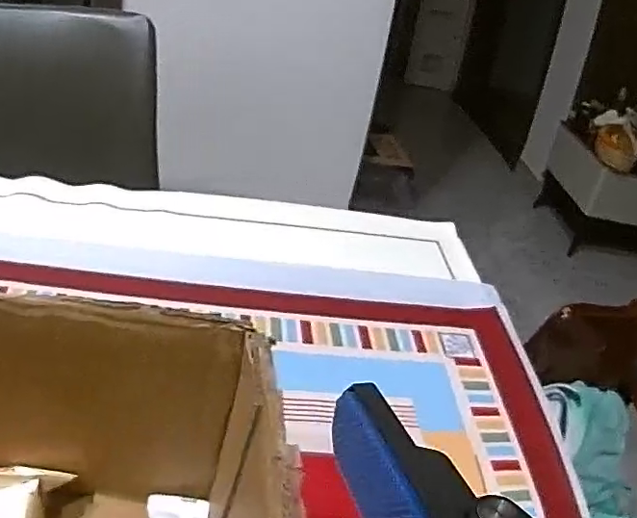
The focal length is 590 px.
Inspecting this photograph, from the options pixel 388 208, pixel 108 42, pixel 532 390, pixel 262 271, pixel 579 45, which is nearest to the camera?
pixel 532 390

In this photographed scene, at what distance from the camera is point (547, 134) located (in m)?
2.461

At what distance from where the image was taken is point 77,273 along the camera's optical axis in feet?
1.507

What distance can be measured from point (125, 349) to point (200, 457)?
0.082 metres

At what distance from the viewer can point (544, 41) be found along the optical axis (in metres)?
2.524

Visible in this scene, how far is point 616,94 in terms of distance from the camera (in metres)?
2.212

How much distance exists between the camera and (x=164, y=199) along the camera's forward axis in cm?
58.0

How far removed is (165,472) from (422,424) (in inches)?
7.92

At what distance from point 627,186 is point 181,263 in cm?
201.8

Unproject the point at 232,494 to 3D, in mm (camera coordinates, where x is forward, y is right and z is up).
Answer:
(253, -34, -106)

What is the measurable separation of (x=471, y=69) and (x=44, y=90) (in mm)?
2953

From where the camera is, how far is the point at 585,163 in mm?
2113

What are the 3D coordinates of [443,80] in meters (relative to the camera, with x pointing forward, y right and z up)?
(3.429, 0.789, 1.041)

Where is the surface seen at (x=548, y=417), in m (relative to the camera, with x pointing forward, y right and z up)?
(0.445, 0.192, -0.125)

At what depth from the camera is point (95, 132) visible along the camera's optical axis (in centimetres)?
77.7

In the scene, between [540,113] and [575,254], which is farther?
[540,113]

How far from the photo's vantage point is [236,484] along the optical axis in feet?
0.818

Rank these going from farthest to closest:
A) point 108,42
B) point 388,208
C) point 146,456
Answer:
1. point 388,208
2. point 108,42
3. point 146,456

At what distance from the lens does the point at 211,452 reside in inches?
11.26

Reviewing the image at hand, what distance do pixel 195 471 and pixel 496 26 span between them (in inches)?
127.61

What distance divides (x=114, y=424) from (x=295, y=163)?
3.925 ft

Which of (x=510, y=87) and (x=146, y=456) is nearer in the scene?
(x=146, y=456)

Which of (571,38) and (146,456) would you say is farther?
(571,38)
